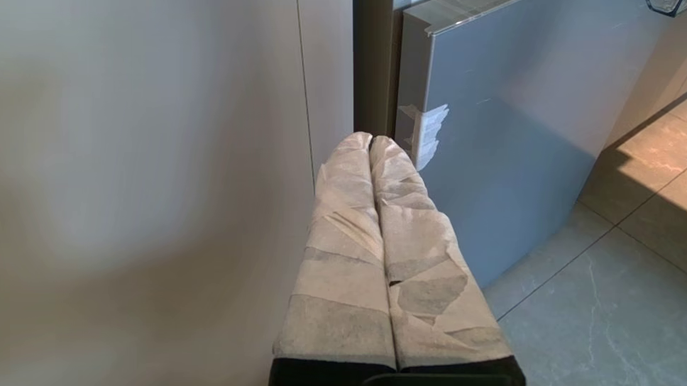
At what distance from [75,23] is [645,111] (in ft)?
4.67

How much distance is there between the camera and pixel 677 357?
3.270ft

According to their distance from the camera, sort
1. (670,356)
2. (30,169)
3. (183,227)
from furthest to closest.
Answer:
(670,356)
(183,227)
(30,169)

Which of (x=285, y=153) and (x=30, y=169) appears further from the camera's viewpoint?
(x=285, y=153)

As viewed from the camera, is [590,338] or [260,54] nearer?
[260,54]

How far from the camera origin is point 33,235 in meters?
0.38

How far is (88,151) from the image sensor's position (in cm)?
36.6

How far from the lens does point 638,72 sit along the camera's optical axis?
2.822 ft

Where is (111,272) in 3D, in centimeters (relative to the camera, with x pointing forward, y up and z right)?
(45.5, -7.9, -23.3)

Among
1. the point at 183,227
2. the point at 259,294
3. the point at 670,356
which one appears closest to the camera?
the point at 183,227

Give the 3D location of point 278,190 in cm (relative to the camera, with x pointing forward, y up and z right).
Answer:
(55.1, 0.3, -7.9)

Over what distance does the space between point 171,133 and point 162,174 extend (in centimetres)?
4.4

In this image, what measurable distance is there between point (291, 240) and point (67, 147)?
330 mm

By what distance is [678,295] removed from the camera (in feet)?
3.59

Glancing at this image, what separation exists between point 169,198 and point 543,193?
0.74 meters

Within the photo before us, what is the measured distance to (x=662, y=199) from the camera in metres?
1.29

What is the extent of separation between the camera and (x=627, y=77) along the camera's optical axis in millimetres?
842

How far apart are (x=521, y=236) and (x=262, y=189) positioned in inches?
27.05

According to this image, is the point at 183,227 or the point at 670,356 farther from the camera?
the point at 670,356

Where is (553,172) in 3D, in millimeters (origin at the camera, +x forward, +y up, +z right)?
(892, 40, 398)

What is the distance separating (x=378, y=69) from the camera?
1.703ft

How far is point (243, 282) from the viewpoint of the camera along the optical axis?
2.022ft

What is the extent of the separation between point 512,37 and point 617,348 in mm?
809
